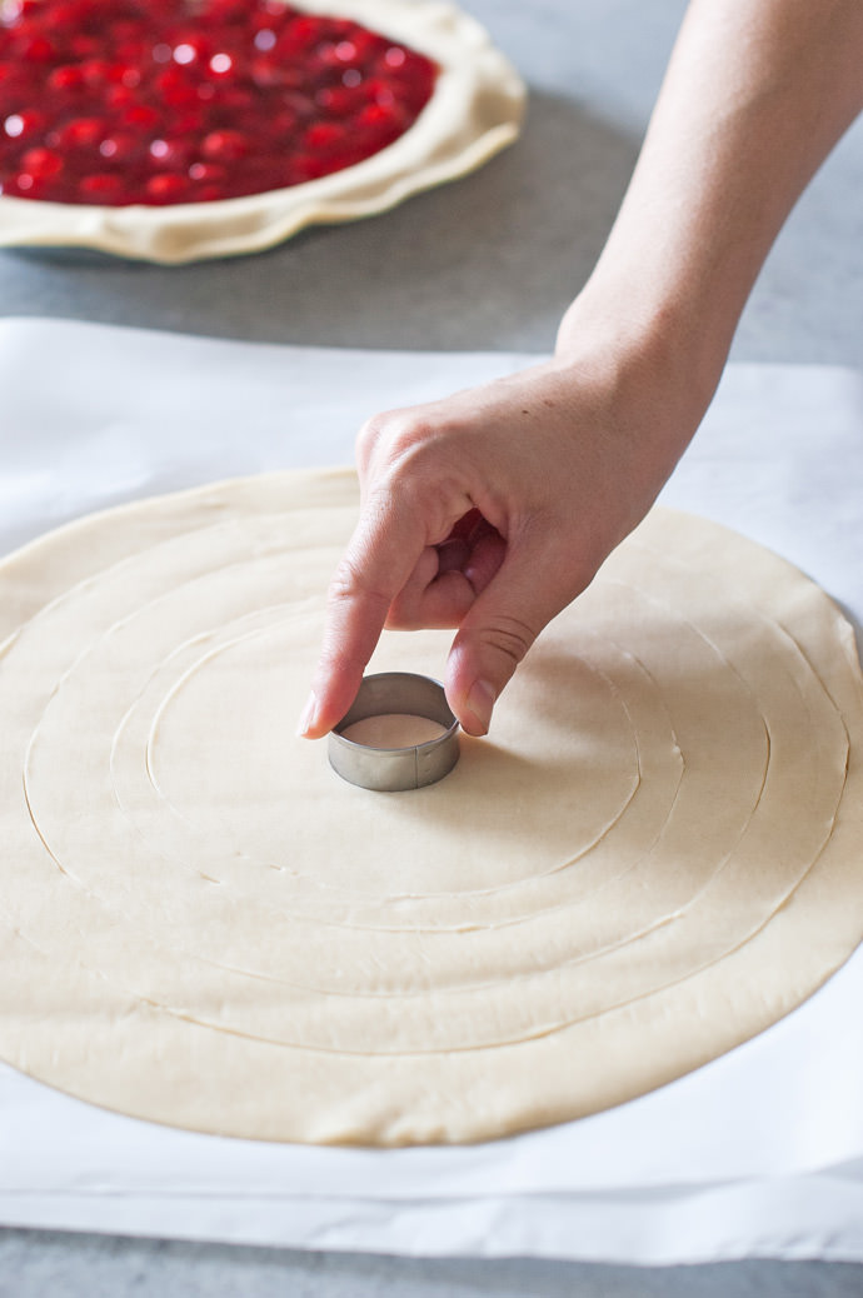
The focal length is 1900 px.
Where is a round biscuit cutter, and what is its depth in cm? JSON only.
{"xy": [395, 758], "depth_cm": 62.0}
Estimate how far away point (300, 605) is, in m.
0.711
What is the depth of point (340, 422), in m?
0.831
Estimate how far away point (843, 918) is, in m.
0.597
